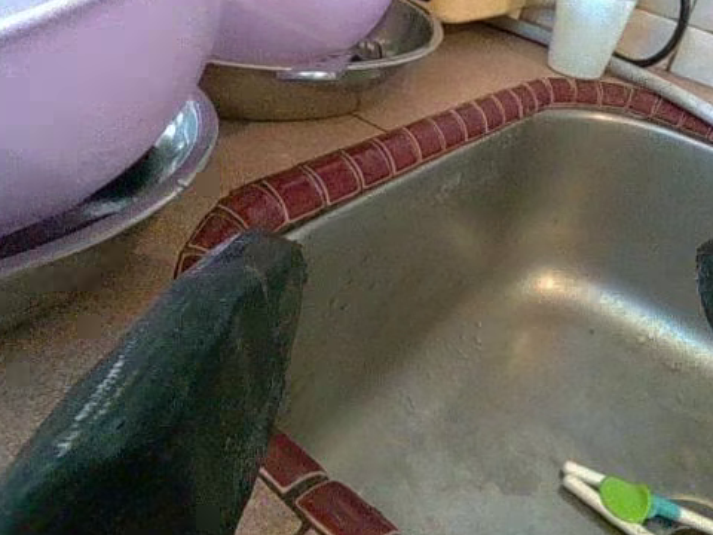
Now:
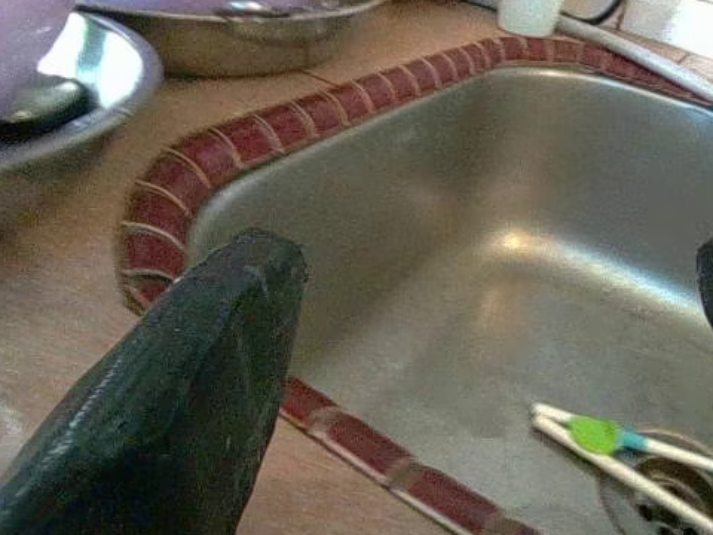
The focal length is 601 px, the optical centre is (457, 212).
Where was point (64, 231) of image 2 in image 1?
[115, 304]
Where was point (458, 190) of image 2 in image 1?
[497, 232]
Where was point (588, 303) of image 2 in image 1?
[623, 354]
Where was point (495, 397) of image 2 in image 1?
[524, 450]
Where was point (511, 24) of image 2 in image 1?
[562, 65]
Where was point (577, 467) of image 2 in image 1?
[607, 534]
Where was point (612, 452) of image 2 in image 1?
[643, 520]
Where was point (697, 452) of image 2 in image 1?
out of view
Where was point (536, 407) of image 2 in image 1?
[567, 465]
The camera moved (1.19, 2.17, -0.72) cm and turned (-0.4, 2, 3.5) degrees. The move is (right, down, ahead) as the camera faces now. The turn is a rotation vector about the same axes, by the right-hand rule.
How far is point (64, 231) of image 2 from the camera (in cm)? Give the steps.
Same point in image 1: (115, 304)
Lens distortion: small
Corrected for the turn = (115, 304) rotated by (0.4, -2, -3.5) degrees = (93, 323)
Parallax in y = 323 - 231 = 92 px
Pixels from centre = 323 - 212 = 111 px
Depth = (focal length × move down - pixels from centre × move ahead) / parallax = (601 × 2.17 - 111 × (-0.72)) / 92 = (1304.17 - (-79.92)) / 92 = 1384.09 / 92 = 15.0 cm
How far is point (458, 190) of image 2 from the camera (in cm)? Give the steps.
Same point in image 1: (497, 232)
Lens distortion: small
Corrected for the turn = (497, 232) rotated by (0.4, -2, -3.5) degrees = (477, 226)
Parallax in y = 226 - 190 = 36 px
Pixels from centre = 226 - 212 = 14 px
Depth = (focal length × move down - pixels from centre × move ahead) / parallax = (601 × 2.17 - 14 × (-0.72)) / 36 = (1304.17 - (-10.08)) / 36 = 1314.25 / 36 = 36.5 cm
